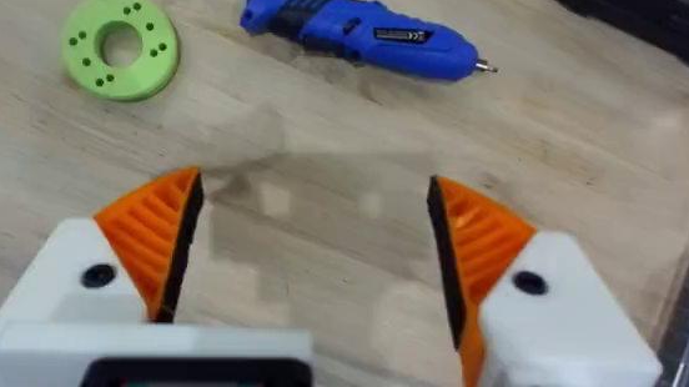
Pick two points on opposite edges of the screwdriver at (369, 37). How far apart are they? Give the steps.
Physical size ~ 5.1 cm
Endpoints: (363, 63), (378, 2)
Size in the image = sqrt((378 - 363)**2 + (63 - 2)**2) = 63 px
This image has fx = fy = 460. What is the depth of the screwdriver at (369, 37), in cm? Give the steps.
Depth = focal length * physical size / size in the image = 460 * 5.1 / 63 = 37.2 cm
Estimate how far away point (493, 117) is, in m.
0.428
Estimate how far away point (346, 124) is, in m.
0.410
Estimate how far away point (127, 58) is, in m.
0.381
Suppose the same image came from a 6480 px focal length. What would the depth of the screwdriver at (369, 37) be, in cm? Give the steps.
Depth = focal length * physical size / size in the image = 6480 * 5.1 / 63 = 524.6 cm
